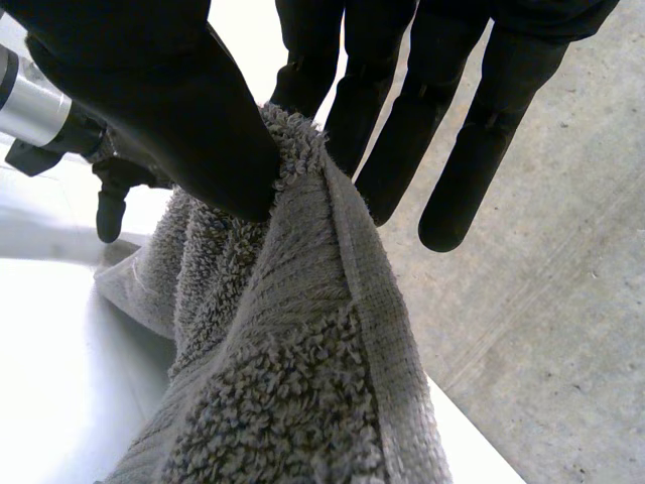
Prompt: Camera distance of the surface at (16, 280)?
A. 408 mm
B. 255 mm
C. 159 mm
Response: A.

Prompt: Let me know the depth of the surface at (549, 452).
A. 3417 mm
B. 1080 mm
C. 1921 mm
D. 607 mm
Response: D.

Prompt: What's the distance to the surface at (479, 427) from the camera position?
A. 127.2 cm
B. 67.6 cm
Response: B.

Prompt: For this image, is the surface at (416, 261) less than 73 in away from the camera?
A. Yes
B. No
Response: A.

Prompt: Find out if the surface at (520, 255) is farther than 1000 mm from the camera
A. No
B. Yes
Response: A.

